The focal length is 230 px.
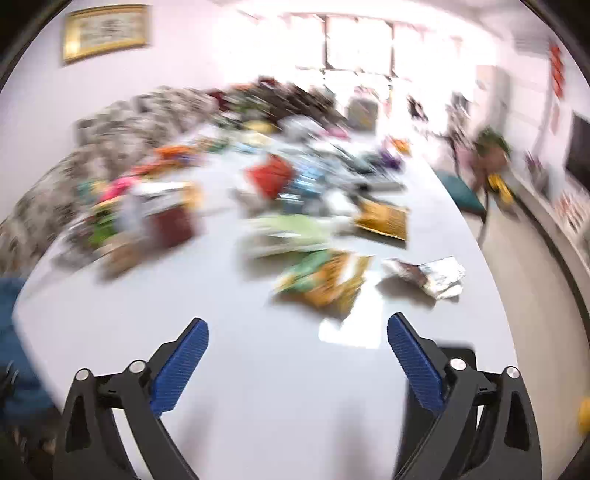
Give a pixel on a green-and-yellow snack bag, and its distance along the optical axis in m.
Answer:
(325, 280), 0.187 m

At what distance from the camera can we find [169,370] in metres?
0.066

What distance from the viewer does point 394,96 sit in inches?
131.14

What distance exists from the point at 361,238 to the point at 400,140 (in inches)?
17.46

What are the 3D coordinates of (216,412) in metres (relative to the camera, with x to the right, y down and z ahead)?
(-0.056, 0.108, 0.123)

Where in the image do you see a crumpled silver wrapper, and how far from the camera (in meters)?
(427, 275), 0.196 meters

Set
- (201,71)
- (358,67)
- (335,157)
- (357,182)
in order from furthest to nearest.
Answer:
(358,67) → (201,71) → (335,157) → (357,182)

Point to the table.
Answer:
(288, 406)

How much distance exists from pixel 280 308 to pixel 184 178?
1.130 ft

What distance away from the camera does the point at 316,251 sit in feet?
0.702

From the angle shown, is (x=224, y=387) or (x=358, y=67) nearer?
(x=224, y=387)

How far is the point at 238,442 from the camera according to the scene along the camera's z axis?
10.8 cm

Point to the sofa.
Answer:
(110,140)

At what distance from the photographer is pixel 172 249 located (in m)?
0.241

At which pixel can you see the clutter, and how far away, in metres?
(288,177), 0.281 metres

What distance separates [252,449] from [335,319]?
0.119m

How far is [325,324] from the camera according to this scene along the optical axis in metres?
0.173

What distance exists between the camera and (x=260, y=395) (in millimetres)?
134

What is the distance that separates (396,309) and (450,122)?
4304 mm

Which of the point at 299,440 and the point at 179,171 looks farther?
the point at 179,171

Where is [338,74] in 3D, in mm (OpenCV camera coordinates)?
(801, -3505, 3277)

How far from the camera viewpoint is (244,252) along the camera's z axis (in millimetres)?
234
